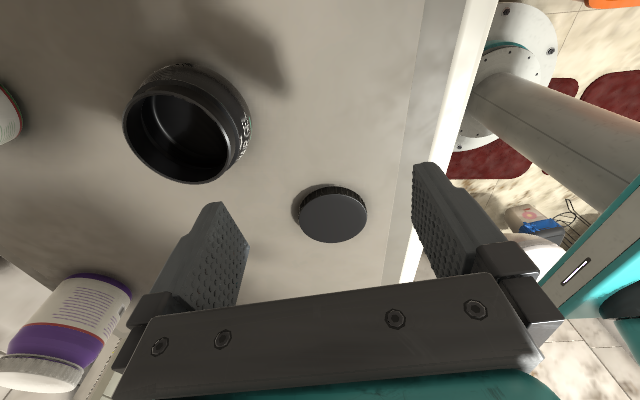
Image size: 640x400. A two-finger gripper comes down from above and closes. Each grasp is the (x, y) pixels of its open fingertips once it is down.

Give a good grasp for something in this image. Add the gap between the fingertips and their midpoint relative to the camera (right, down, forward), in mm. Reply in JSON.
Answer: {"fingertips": [[291, 217], [373, 209]], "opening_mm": 90, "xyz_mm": [13, 15, 268]}

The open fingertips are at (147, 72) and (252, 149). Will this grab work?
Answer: Yes

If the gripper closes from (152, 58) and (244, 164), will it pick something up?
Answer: Yes

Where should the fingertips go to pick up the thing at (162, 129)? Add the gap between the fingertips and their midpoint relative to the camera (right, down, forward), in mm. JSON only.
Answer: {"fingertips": [[149, 69], [247, 154]], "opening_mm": 90, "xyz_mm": [-94, -68, 199]}

